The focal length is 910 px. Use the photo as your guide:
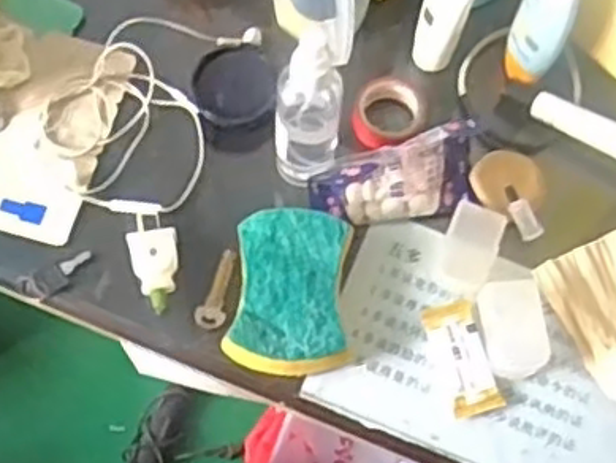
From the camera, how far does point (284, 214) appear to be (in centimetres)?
59.3

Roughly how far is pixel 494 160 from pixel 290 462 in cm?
73.9

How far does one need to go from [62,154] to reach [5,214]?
0.06m

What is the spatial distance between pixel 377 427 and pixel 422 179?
0.552ft

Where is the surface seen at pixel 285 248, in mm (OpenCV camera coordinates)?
(-14, 11, 585)

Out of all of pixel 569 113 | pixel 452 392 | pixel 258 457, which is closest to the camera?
pixel 452 392

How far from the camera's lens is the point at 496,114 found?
0.68 meters

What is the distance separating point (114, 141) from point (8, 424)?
0.86 m

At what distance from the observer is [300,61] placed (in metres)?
0.52

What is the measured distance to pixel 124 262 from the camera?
0.61 m

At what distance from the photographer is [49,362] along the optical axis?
1371 mm

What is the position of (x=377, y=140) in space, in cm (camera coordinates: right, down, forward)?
(4.8, -6.2, 63.5)

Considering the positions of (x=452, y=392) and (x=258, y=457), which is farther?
(x=258, y=457)

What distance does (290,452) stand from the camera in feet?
4.14

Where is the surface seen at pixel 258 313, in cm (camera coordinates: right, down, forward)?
(-3.1, 5.1, 57.0)

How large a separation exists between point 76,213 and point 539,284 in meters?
0.31

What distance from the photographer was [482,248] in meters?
0.62

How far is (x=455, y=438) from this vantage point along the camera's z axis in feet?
1.89

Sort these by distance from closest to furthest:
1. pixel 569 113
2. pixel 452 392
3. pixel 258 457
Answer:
pixel 452 392, pixel 569 113, pixel 258 457

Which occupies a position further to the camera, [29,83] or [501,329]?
[29,83]

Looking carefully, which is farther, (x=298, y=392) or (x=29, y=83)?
(x=29, y=83)

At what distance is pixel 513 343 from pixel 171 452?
877mm

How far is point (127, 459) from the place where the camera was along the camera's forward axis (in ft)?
4.36
